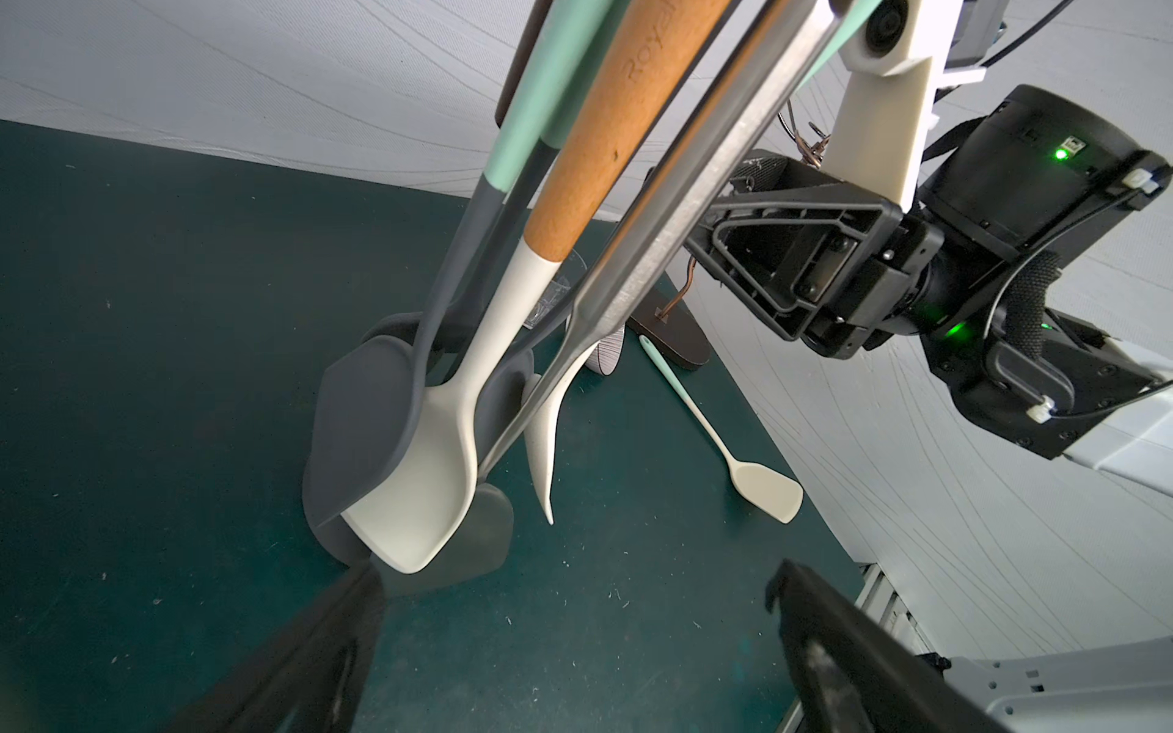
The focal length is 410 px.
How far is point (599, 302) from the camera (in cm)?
15.3
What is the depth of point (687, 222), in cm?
13.0
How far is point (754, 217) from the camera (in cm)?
15.8
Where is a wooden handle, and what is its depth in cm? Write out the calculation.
Pixel: (661, 34)
Edge pixels: (586, 98), (645, 134)
Size in the image = sqrt((645 - 586)^2 + (134 - 98)^2) = 69 px
Actual size: about 1.8 cm
Depth = focal length * actual size / size in the image = 410 * 1.8 / 69 = 10.7 cm
